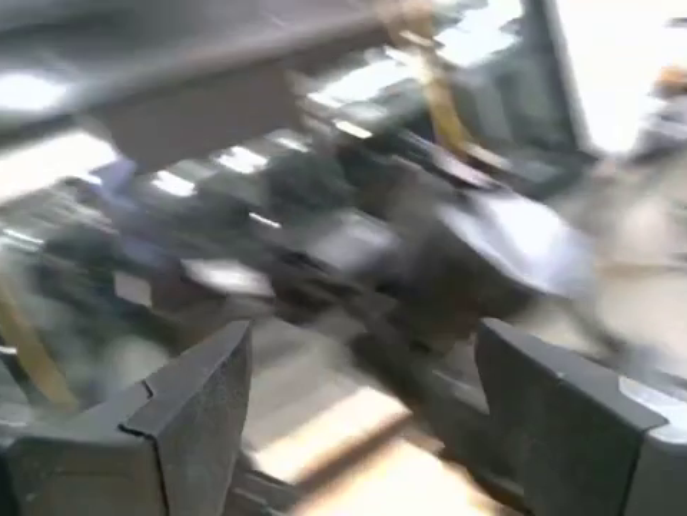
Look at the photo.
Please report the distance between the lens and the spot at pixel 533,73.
377 cm.
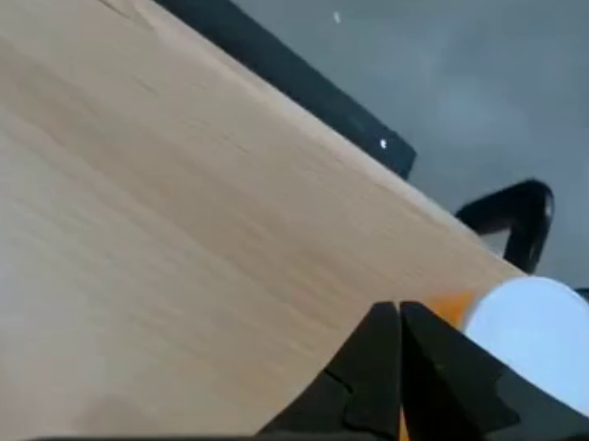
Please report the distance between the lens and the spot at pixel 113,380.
19 cm.
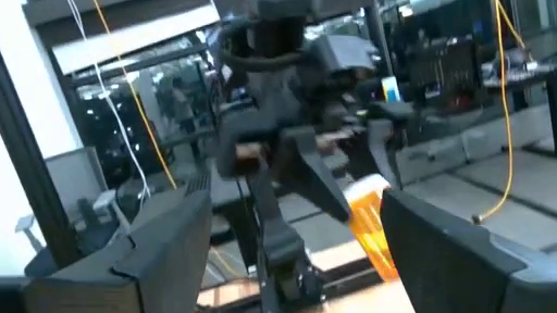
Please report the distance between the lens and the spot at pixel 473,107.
239 cm.
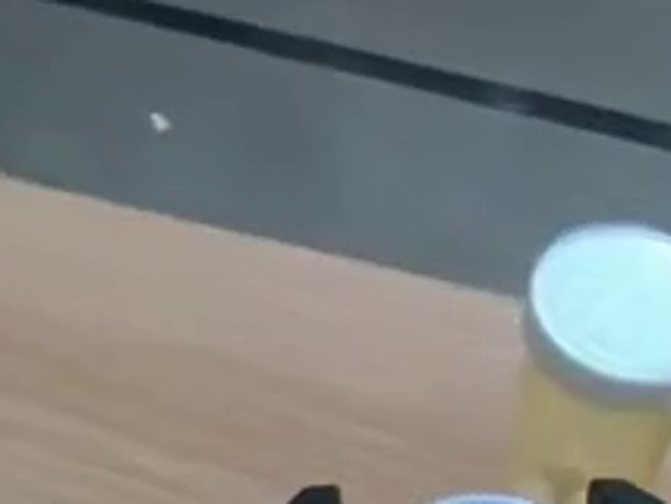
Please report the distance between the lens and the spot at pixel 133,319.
20 cm.
